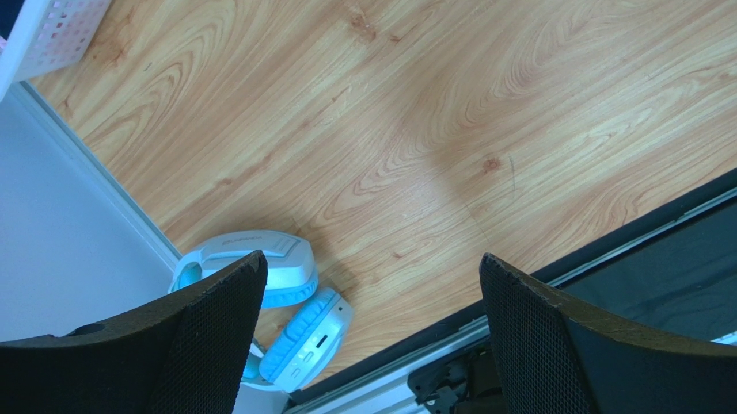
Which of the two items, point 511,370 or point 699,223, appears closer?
point 511,370

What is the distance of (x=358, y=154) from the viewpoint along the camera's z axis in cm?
36.4

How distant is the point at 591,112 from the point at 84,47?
0.48 meters

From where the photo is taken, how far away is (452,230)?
1.221 feet

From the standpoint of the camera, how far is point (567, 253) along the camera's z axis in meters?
0.36

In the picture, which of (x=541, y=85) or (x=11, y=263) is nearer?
(x=541, y=85)

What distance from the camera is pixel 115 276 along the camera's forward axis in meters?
0.44

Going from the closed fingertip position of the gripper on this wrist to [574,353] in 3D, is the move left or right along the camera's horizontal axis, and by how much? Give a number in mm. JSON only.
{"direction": "right", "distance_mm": 42}

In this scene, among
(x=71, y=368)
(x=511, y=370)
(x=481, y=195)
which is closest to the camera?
(x=71, y=368)

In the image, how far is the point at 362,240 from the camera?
394 mm

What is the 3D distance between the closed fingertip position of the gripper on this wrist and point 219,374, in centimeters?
6.8

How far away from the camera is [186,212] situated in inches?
16.60

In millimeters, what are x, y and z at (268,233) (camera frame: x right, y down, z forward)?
(-106, 22, 373)

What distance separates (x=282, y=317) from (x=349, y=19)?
32.4cm

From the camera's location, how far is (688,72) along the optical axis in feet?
0.96

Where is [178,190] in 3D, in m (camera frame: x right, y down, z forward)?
(-0.217, -0.023, 0.414)

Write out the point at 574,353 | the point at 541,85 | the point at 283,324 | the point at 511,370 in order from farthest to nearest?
1. the point at 283,324
2. the point at 541,85
3. the point at 511,370
4. the point at 574,353

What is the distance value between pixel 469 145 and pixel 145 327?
0.31 meters

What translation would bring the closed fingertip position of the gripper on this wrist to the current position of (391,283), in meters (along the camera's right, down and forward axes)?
(0.020, 0.059, 0.254)

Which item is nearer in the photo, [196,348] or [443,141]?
[196,348]

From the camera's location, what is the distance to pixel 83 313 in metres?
0.39

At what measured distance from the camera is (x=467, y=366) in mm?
393

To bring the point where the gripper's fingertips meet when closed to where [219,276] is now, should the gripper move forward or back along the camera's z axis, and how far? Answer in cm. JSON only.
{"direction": "back", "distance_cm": 3.8}

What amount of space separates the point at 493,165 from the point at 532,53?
99mm

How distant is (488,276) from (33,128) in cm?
56.8

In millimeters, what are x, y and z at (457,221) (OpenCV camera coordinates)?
(82, 10, 368)

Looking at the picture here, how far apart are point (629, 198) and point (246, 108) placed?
0.37 metres
